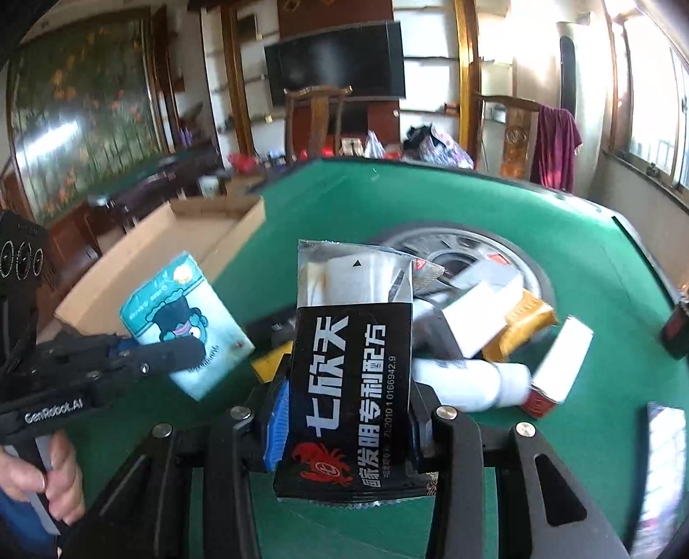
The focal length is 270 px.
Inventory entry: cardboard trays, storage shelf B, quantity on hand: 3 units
Depth check: which is nearer the camera, the spot at (488, 401) or the spot at (186, 250)? Answer in a sentence.
Of the spot at (488, 401) and the spot at (186, 250), the shallower in depth is the spot at (488, 401).
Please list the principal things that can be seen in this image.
Grippers, packets, white bottle, boxes, green table, chairs, television, purple cloth, hand
The spot at (471, 253) and the black-and-silver pouch at (353, 380): distance in centimetres? Answer in a sentence.
From the spot at (471, 253) to the black-and-silver pouch at (353, 380) it is 25.8 cm.
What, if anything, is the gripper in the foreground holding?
A black packet with a clear top
Seen from the camera, which is farther off, the spot at (471, 253) or the spot at (429, 188)? Answer in a sentence.
Depth comparison of the spot at (471, 253) and the spot at (429, 188): the farther is the spot at (429, 188).
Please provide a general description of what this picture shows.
In a furnished room, a black gripper grasps a packet above a green table scattered with assorted packaged items, while a second gripper is visible at the left beside a person's hand.
Which one is less deep in the scene, the spot at (434, 74) or the black-and-silver pouch at (353, 380)? Answer in a sentence.
Of the spot at (434, 74) and the black-and-silver pouch at (353, 380), nearest the camera position is the black-and-silver pouch at (353, 380).
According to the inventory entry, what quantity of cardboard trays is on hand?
3 units
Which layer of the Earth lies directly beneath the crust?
The mantle
